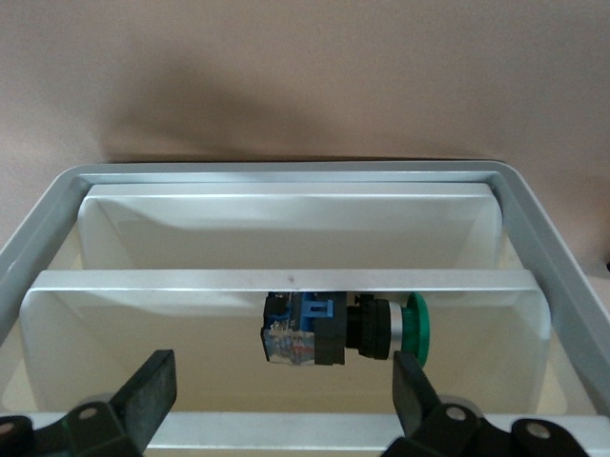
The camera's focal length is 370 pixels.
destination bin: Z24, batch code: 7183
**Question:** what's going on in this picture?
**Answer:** a robot gripper's black fingers are in front of a grey-framed set of white plastic bins, with a push-button part with a green end in one of them.

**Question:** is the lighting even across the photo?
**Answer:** no, there are soft shadows on the surface behind the bins and inside them.

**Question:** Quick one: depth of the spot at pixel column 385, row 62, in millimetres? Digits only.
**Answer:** 190

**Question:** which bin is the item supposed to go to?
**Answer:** it's supposed to go to bin Z24.

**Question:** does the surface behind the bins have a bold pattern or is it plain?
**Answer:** it's a plain beige-brown surface with no bold pattern.

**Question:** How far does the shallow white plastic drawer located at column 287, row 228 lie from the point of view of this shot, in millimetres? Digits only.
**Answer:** 248

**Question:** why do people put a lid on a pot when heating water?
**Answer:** the lid keeps heat in so the water boils faster.

